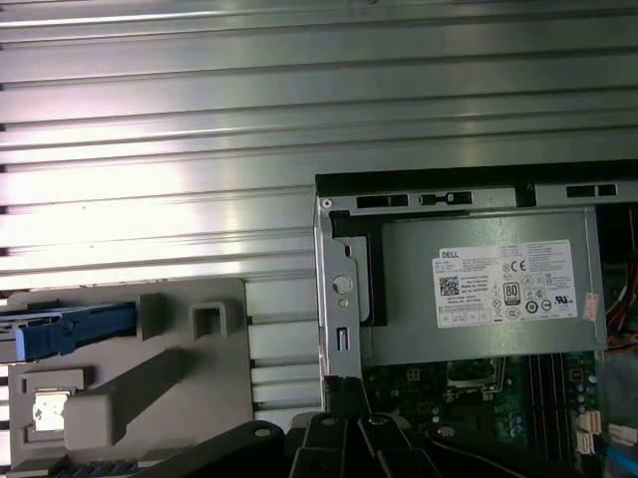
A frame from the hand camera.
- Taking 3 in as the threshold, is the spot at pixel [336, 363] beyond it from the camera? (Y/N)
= Y
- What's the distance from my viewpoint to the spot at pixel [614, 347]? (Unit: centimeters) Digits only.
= 34.1
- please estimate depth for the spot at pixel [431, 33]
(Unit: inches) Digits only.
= 15.1
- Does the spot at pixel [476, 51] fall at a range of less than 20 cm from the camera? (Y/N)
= N
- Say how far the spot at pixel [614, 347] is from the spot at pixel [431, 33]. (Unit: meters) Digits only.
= 0.335
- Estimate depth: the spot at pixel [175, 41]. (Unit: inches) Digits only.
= 14.9
